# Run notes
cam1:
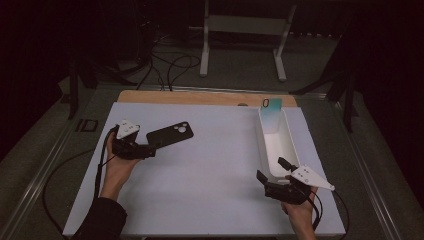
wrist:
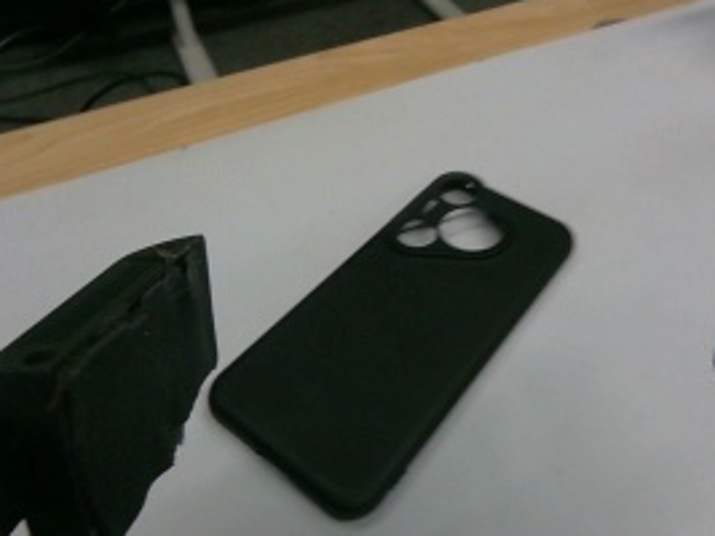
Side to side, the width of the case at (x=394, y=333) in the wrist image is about 7.5 centimeters.
